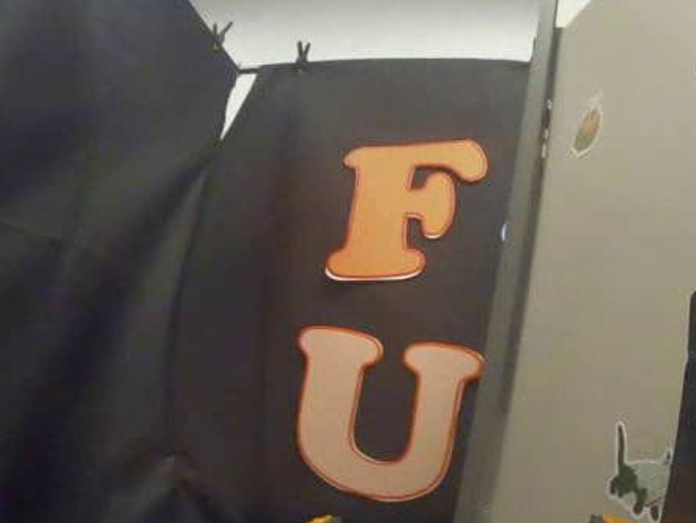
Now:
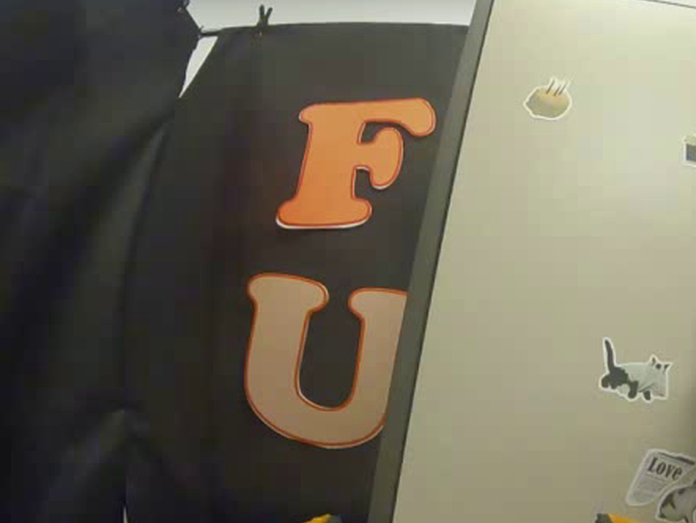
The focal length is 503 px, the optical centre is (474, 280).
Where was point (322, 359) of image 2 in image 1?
[376, 414]
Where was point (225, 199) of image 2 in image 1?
[273, 248]
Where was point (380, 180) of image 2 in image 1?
[432, 229]
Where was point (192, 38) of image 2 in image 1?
[230, 76]
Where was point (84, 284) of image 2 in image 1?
[132, 332]
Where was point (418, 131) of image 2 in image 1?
[469, 176]
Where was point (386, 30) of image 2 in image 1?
[422, 77]
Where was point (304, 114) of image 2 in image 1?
[351, 158]
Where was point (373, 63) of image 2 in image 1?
[419, 103]
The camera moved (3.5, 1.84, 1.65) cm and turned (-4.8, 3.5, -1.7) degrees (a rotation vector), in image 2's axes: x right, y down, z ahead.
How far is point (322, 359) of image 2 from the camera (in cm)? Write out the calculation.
Match in image 1: (376, 414)
Lens distortion: too large to triangulate
Depth by eye ≈ 85.5 cm
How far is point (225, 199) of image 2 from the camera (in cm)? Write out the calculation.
Match in image 1: (273, 248)
Lens distortion: too large to triangulate
Depth by eye ≈ 93.9 cm
